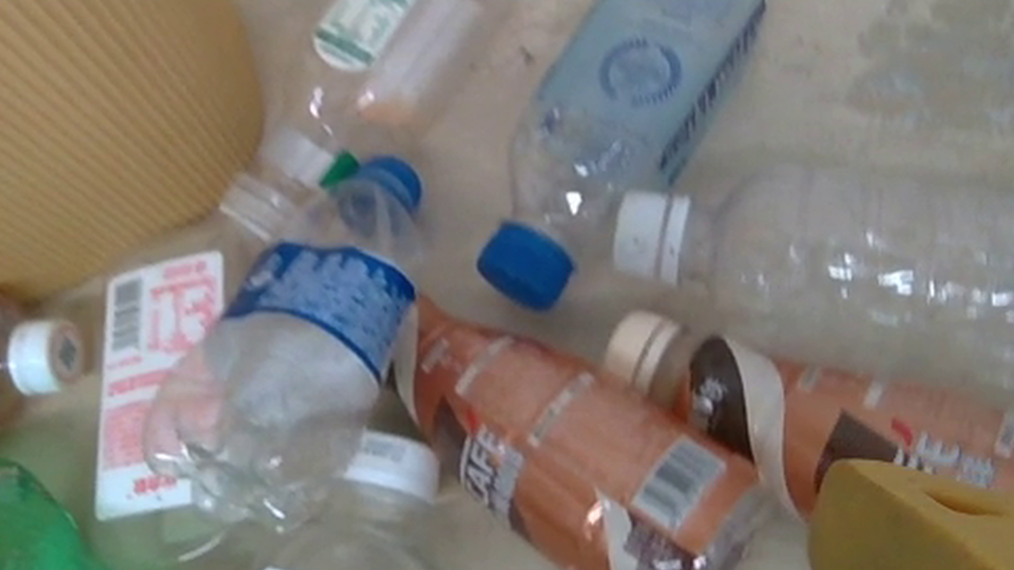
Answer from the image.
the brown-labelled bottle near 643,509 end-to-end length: 11.2 cm
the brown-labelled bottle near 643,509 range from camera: 22.2 cm
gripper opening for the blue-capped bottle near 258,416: 5.5 cm
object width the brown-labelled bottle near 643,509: 5.1 cm
